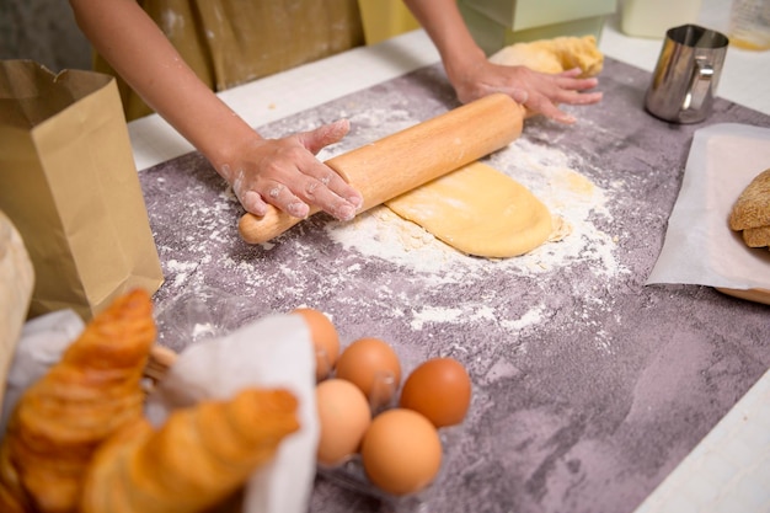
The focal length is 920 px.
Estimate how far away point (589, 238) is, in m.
0.865
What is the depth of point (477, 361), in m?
0.746
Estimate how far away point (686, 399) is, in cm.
72.9
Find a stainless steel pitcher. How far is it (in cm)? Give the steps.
Pixel: (686, 74)
Edges: (668, 121), (705, 28)
Apparent size = sqrt((705 - 668)^2 + (121 - 28)^2) = 100 px
Real size: about 10.9 cm
Depth = focal length * real size / apparent size = 920 * 10.9 / 100 = 100.3 cm
